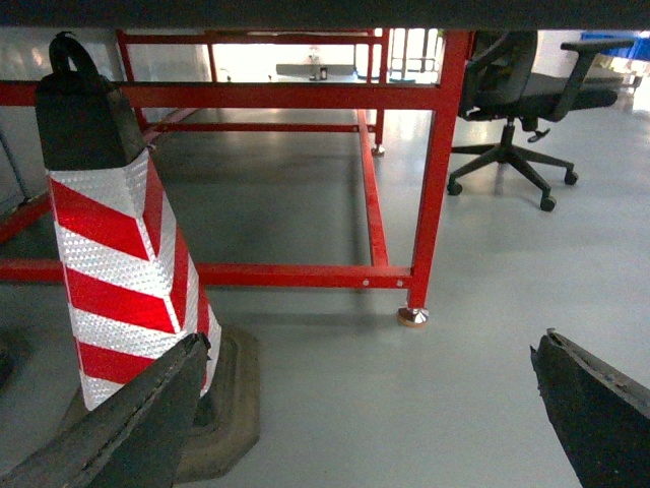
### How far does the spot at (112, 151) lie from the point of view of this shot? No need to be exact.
54 centimetres

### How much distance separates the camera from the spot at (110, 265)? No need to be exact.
59 centimetres

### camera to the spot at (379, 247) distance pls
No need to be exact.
110 centimetres

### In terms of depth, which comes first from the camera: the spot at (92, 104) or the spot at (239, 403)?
the spot at (92, 104)

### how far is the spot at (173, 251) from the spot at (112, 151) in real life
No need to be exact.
19 centimetres

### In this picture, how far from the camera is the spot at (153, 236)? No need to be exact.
61 centimetres

